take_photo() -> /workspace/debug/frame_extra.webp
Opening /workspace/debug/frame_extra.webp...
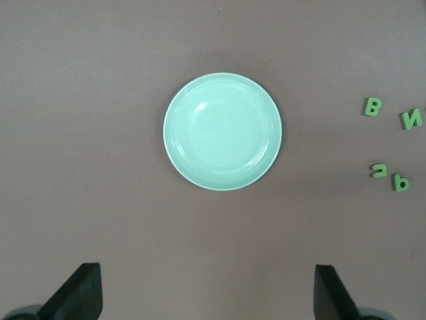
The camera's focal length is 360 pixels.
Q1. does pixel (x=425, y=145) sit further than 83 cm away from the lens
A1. nope

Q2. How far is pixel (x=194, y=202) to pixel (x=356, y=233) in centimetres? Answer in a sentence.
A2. My estimate is 30.7 cm.

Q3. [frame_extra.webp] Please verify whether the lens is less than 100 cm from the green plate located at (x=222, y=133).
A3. yep

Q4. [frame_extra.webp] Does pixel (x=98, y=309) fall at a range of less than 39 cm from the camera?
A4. yep

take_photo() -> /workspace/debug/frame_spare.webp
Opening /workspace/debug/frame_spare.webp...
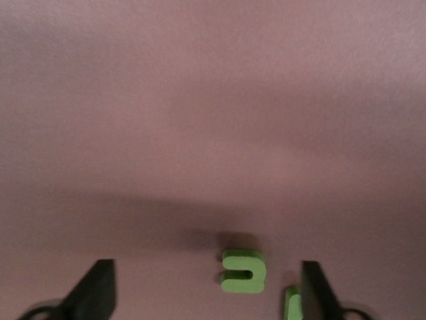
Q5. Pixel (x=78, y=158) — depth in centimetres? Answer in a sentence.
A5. It's 18.8 cm away.

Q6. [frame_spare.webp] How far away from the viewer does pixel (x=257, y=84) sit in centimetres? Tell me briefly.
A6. 17.6 cm or so.

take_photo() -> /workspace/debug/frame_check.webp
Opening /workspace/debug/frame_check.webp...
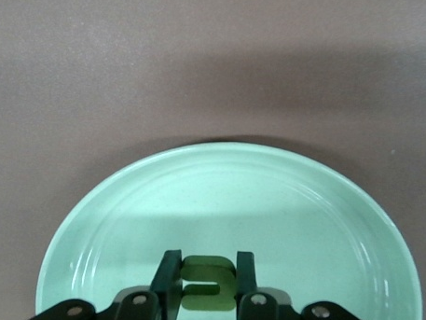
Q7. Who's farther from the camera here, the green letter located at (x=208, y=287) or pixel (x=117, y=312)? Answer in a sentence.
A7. The green letter located at (x=208, y=287) is the more distant one.

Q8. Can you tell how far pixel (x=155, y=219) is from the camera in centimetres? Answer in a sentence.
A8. I'd say 20.0 cm.

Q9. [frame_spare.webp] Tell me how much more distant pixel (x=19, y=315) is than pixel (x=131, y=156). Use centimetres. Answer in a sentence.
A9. Pixel (x=19, y=315) is farther by 2.9 cm.

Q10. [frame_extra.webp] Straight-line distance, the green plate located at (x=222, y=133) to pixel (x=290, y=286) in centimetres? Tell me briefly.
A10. About 32.0 cm apart.

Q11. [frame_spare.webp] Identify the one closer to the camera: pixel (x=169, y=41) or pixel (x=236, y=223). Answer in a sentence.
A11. It's pixel (x=169, y=41).

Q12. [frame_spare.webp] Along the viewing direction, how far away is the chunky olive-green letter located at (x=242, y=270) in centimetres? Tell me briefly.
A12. 20.7 cm, roughly.

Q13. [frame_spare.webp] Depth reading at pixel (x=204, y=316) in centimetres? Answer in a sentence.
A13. That's 21.7 cm.

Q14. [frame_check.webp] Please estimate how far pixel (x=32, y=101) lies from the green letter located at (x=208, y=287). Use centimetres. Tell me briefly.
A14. ~13.1 cm

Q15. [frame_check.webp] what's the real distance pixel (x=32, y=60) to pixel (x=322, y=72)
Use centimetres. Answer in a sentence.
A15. The distance is about 14.9 cm.

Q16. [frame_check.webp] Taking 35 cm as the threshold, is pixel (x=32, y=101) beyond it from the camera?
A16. nope

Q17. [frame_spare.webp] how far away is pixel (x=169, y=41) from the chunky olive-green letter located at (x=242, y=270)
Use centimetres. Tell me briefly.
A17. 13.0 cm

